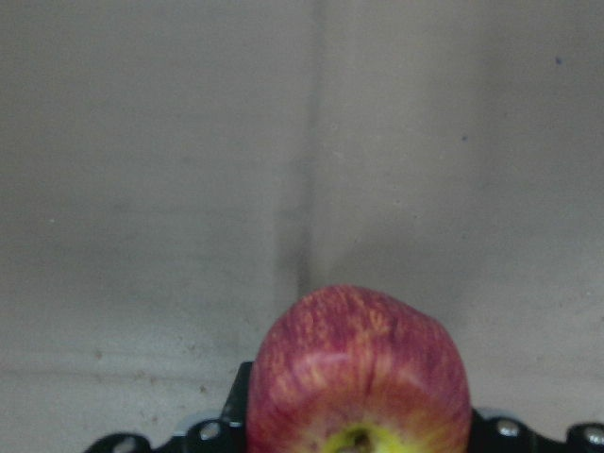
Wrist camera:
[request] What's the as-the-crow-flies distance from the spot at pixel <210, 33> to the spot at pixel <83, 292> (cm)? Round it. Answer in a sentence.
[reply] In the real scene, the spot at pixel <210, 33> and the spot at pixel <83, 292> are separated by 12 centimetres, point to point.
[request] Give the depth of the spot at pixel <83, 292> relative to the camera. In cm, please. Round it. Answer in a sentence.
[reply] In camera coordinates, the spot at pixel <83, 292> has a depth of 19 centimetres.
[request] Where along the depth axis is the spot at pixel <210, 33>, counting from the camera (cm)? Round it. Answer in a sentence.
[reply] The spot at pixel <210, 33> has a depth from the camera of 18 centimetres.
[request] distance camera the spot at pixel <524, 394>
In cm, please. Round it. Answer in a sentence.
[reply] The camera sees the spot at pixel <524, 394> at a depth of 20 centimetres.
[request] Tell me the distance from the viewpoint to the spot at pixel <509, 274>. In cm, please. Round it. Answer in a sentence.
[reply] The z-distance from the camera to the spot at pixel <509, 274> is 19 centimetres.
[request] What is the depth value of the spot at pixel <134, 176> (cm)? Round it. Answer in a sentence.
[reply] The spot at pixel <134, 176> has a depth from the camera of 18 centimetres.
